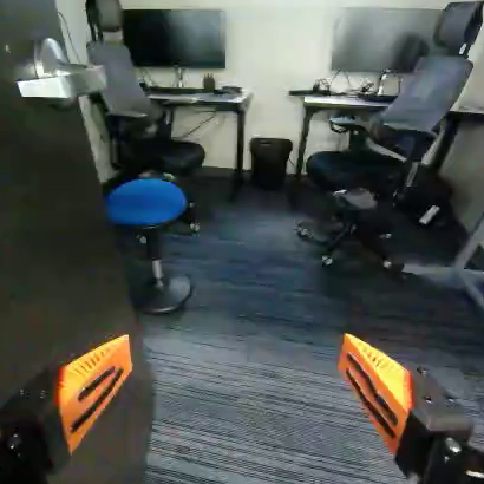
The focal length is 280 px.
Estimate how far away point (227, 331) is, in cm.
130.7
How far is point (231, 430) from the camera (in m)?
0.97
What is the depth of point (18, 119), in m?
0.32
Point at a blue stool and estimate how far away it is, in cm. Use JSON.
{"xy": [143, 207], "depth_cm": 108.3}
